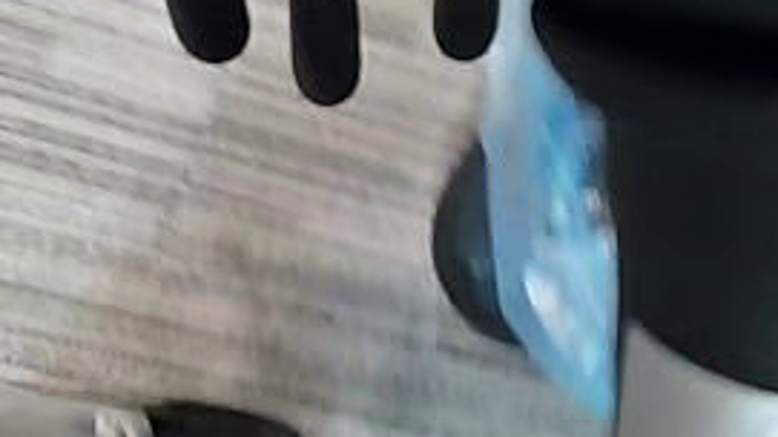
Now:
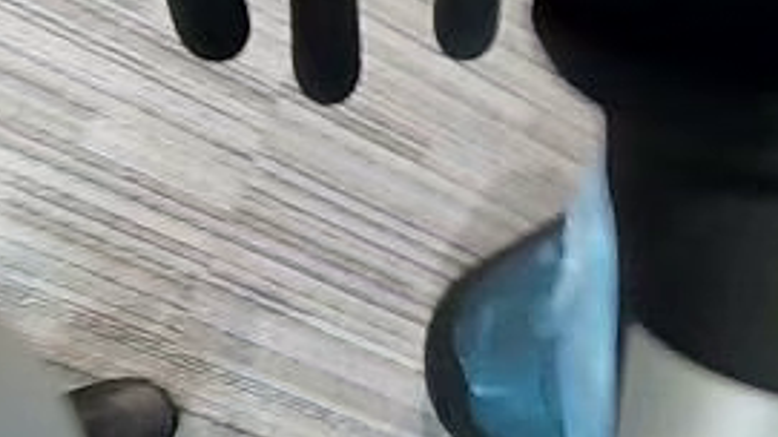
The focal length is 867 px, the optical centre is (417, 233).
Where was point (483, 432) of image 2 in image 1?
[503, 317]
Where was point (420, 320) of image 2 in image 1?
[423, 213]
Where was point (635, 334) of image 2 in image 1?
on the gripper
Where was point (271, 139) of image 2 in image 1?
hidden
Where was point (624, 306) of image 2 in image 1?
on the gripper
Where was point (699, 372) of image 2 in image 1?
on the gripper
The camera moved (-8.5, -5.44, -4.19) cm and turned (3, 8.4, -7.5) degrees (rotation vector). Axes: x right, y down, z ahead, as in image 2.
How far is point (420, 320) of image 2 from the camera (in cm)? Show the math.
Match in image 1: (423, 213)
Lens distortion: small
With the camera's turn undone = (423, 213) rotated by (-3, -8.4, 7.5) degrees = (295, 251)
Parallax in x = 295 - 420 = -125 px
Pixels from centre = 295 - 417 = -122 px
Depth = (focal length · move right - pixels from centre · move ahead) / parallax = (867 · (-8.5) - (-122) · (-4.19)) / (-125) = (-7369.5 - 511.18) / (-125) = -7880.68 / (-125) = 63.0 cm
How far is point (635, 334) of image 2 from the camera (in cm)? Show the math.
Match in image 1: it moves with the camera, so can't triangulate
Depth by eye ≈ 7.0 cm
